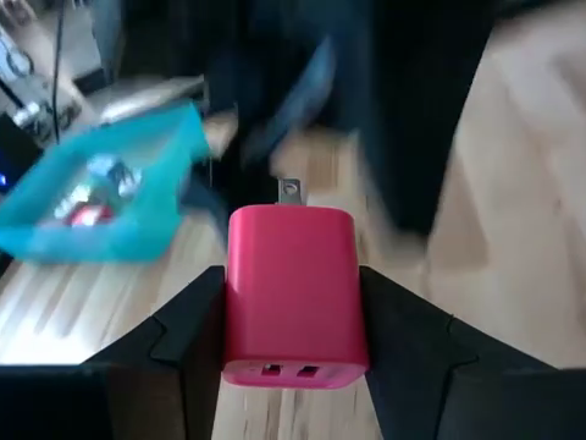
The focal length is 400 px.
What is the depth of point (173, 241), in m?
0.403
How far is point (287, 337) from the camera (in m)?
0.083
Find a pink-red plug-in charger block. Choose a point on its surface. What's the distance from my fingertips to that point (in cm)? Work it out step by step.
Where the fingertips would meet: pixel (287, 292), depth ≈ 11.0 cm
Pink-red plug-in charger block: pixel (294, 322), depth ≈ 8.5 cm
Forward = object depth − fingertip depth = 8.5 − 11.0 = -2.5 cm
Right of the fingertips ≈ -0.1 cm
Down from the fingertips ≈ 0.2 cm
Straight-line distance = √(forward² + right² + down²) = √((-2.5)² + (-0.1)² + 0.2²) = 2.5 cm
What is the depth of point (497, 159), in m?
0.295
